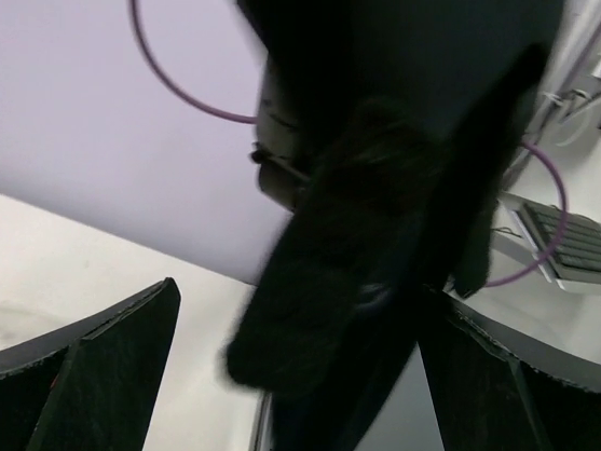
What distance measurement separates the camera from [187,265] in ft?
2.742

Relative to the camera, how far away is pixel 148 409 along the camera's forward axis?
0.403 ft

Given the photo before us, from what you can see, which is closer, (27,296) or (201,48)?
(27,296)

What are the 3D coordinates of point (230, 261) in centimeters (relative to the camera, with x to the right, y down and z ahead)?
(-14.8, 7.7, 89.7)

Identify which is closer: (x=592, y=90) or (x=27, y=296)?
(x=27, y=296)

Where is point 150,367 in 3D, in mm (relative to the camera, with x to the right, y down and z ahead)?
(-45, 42, 125)

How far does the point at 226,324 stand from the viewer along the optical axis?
2.358ft

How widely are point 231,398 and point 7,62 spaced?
2.331ft

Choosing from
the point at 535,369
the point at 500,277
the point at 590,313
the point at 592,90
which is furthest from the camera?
the point at 590,313

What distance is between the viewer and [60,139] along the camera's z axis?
0.818 metres

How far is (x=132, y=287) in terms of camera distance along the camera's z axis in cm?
71.3

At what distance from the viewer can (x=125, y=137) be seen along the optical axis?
81.2cm

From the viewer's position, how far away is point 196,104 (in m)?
0.785

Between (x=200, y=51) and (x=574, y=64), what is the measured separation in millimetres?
651

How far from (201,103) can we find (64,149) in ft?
0.942

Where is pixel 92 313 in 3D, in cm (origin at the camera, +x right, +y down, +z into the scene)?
(-30.7, 13.0, 62.3)

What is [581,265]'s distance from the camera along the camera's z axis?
2.205 ft

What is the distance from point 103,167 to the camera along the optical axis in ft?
2.736

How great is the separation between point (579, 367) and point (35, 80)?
0.931 meters

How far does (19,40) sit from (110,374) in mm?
873

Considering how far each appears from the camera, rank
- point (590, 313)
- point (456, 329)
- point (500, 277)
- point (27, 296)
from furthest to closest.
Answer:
1. point (590, 313)
2. point (500, 277)
3. point (27, 296)
4. point (456, 329)

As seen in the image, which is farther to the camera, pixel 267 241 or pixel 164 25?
pixel 267 241

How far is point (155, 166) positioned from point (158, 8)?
0.277 metres
